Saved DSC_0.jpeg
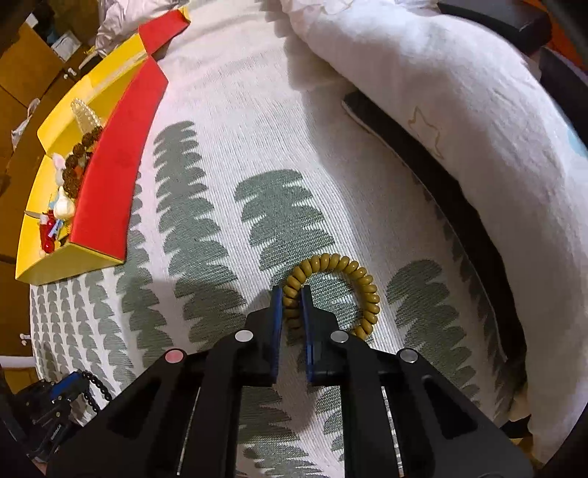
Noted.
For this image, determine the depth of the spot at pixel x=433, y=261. 13.0 cm
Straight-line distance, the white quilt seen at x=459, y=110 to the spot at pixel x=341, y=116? 11.4 cm
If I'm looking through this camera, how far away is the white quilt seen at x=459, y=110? 6.8 cm
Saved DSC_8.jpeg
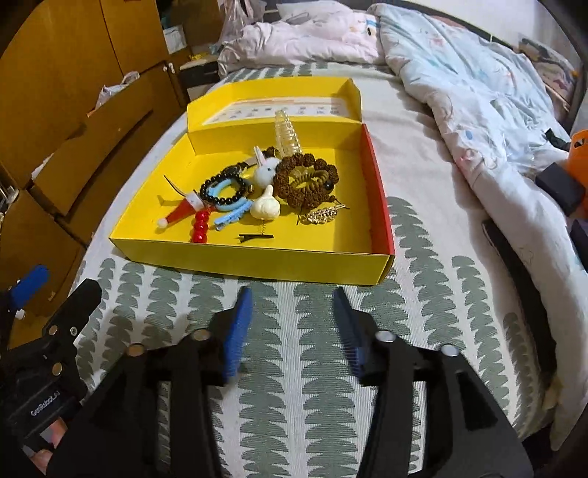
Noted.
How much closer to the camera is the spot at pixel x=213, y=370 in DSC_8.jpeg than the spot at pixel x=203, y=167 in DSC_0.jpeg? 9.8 cm
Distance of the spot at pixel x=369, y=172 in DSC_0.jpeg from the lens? 15.2 cm
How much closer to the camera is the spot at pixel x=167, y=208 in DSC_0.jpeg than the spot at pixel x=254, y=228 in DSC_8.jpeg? 11.6 cm
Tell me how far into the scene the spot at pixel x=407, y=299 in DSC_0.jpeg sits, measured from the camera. 12.4 cm
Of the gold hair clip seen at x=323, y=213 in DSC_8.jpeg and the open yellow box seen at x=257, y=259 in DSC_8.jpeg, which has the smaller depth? the open yellow box
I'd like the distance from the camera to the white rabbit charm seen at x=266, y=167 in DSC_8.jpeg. 27.5 cm
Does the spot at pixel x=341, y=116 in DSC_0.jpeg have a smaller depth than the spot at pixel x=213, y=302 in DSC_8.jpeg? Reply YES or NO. YES
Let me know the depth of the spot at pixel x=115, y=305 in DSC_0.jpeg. 14.7 cm
